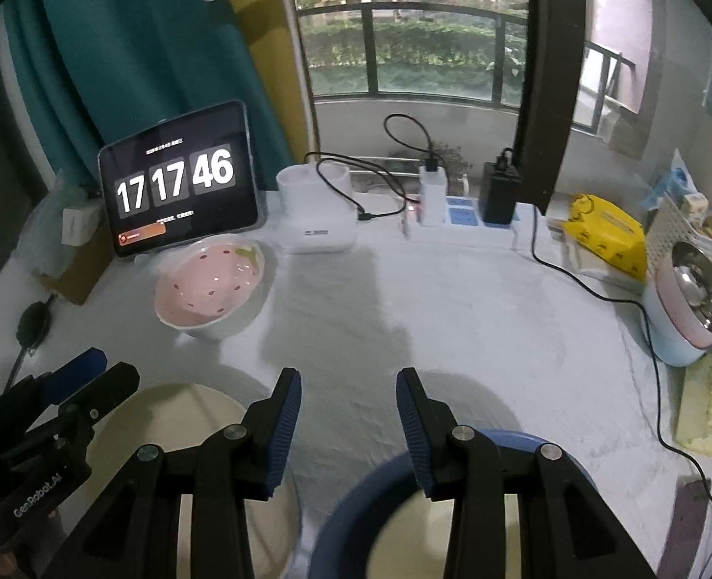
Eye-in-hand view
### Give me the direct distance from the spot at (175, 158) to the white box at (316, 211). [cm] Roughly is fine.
21

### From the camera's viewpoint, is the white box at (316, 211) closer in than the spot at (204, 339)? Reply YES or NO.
NO.

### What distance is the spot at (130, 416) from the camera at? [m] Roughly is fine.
0.19

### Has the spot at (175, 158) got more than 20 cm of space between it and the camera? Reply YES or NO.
YES.

